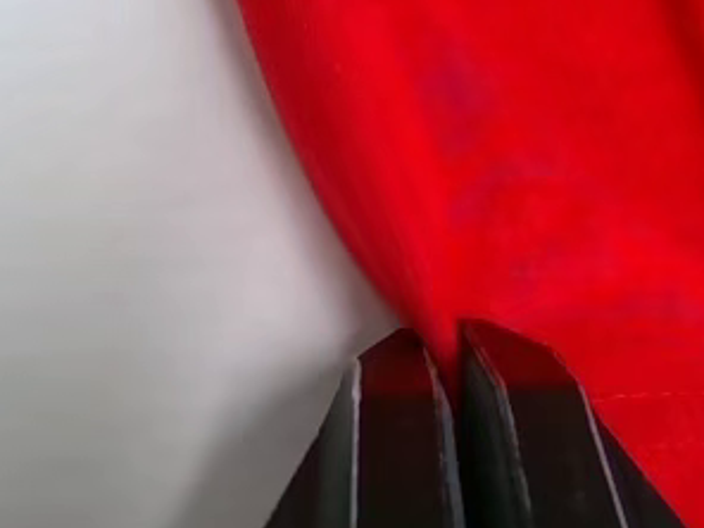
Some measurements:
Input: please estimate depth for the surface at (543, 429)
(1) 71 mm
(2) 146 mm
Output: (1)
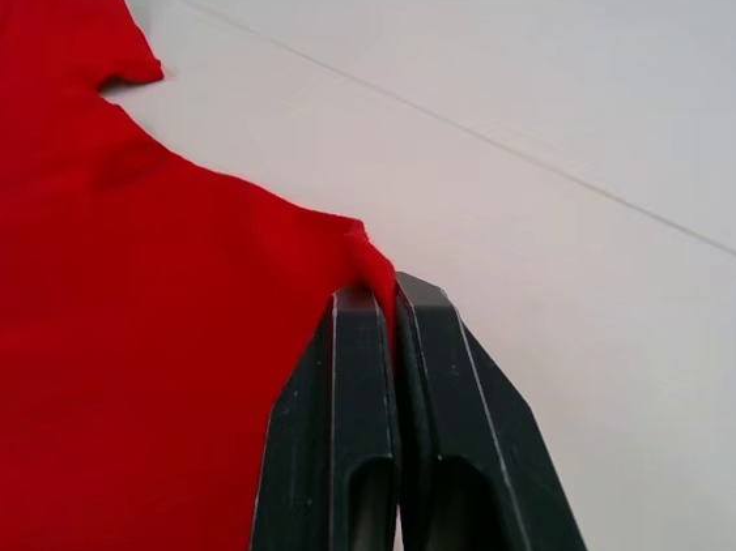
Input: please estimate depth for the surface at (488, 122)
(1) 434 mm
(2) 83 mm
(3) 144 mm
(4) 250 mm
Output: (4)
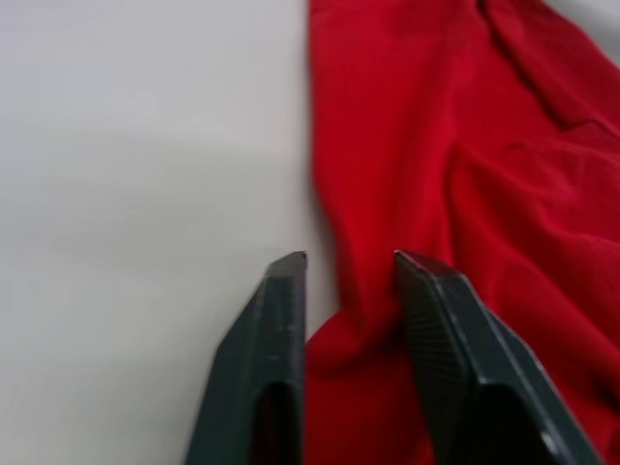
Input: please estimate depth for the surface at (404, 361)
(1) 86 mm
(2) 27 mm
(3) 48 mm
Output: (1)
